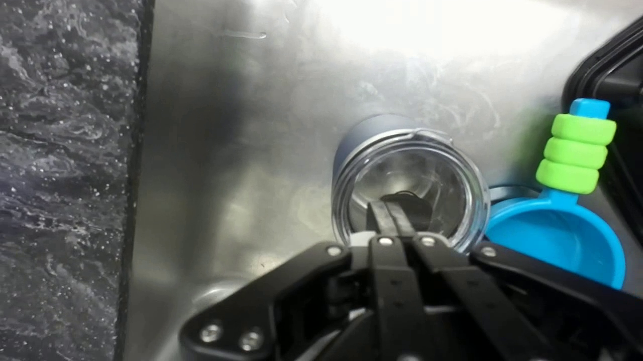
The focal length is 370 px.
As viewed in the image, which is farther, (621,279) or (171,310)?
(171,310)

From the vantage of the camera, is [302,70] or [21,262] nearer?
[21,262]

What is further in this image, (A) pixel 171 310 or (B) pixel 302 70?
(A) pixel 171 310

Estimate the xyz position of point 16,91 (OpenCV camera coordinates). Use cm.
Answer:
(-15.0, -4.5, 18.2)

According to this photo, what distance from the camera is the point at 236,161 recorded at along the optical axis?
1.057 feet

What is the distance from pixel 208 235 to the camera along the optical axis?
0.343m

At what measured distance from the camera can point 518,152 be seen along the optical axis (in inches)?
11.77

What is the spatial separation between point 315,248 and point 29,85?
16.7 cm

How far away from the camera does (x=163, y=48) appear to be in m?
0.299

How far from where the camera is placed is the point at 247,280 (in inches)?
13.97

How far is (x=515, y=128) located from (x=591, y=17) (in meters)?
0.090

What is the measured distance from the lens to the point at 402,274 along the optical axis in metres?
0.101

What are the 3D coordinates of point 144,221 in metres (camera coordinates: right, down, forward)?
(-0.163, 0.036, 0.339)

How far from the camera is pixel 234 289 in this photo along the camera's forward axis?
0.354 metres

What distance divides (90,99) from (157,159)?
0.150 metres

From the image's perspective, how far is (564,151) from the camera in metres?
0.256

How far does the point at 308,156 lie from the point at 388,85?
0.287 ft
